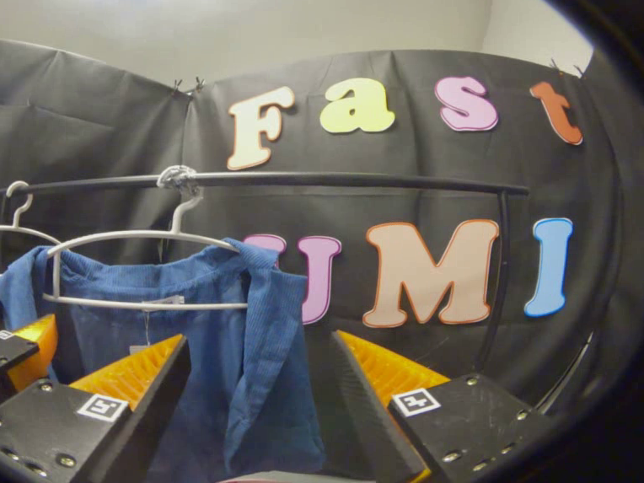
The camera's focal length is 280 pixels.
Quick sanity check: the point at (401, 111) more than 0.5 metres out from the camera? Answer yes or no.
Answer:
Yes
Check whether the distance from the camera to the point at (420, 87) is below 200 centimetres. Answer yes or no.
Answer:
Yes
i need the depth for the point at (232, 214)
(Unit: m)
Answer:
0.88
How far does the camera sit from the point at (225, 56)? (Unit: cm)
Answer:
106
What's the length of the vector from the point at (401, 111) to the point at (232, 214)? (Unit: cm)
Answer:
70
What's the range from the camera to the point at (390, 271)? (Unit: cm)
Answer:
68
